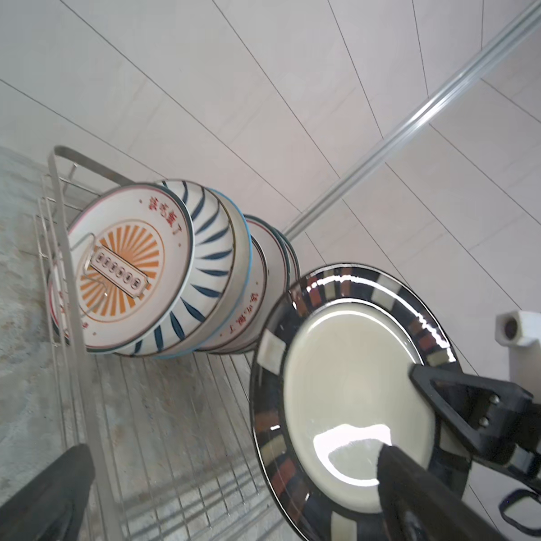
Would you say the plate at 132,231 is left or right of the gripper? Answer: Easy: left.
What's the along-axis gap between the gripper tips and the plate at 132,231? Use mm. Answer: Around 269mm to go.
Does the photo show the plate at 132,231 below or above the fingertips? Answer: In the photo, the plate at 132,231 is above the fingertips.
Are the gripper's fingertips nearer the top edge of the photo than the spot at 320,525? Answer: Yes.
